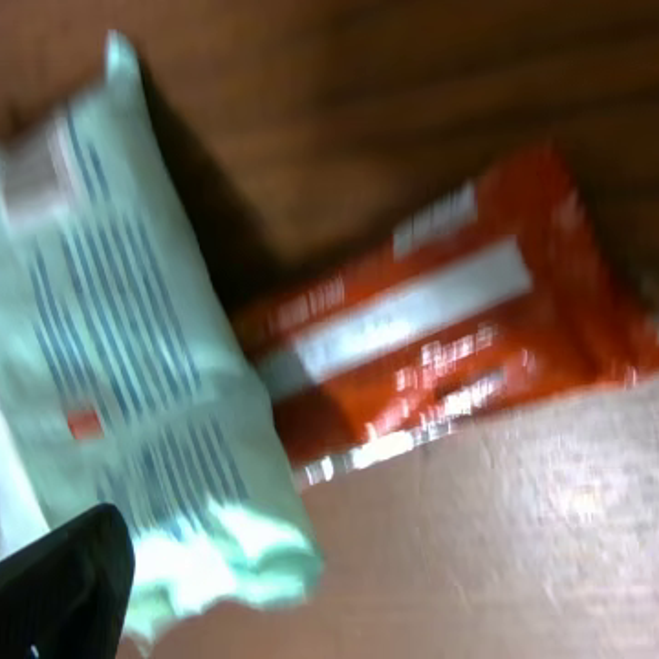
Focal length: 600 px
<question>Self-check: in my camera frame, up or down to aim at the orange snack packet? Return JSON.</question>
<answer>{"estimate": "up"}</answer>
<question>is the orange snack packet on the gripper's right side
Return JSON.</question>
<answer>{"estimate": true}</answer>
<question>Estimate the camera's range to the orange snack packet. I need it in inches. Roughly is fine. Return JSON.</question>
<answer>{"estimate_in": 4}</answer>
